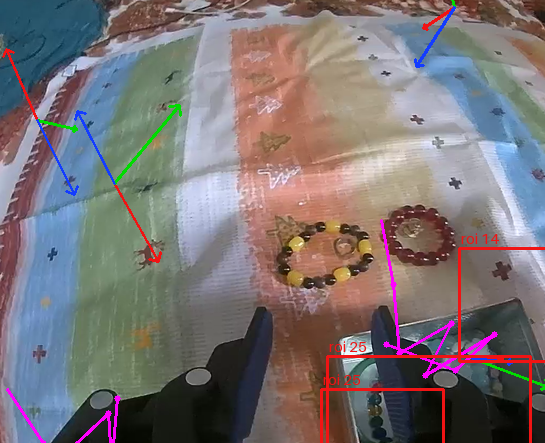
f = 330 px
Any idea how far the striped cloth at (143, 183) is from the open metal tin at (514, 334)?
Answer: approximately 0.384 metres
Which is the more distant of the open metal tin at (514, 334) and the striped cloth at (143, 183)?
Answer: the striped cloth
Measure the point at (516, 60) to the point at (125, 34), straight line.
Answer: approximately 0.877 metres
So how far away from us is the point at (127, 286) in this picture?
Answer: approximately 0.285 metres
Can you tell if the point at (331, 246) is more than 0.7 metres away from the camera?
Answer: no
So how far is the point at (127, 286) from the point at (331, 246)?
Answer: approximately 0.196 metres
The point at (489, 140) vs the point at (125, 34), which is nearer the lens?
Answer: the point at (489, 140)
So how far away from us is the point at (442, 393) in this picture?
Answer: approximately 0.064 metres
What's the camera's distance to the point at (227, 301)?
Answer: approximately 0.265 metres
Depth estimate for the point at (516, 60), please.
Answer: approximately 0.505 metres
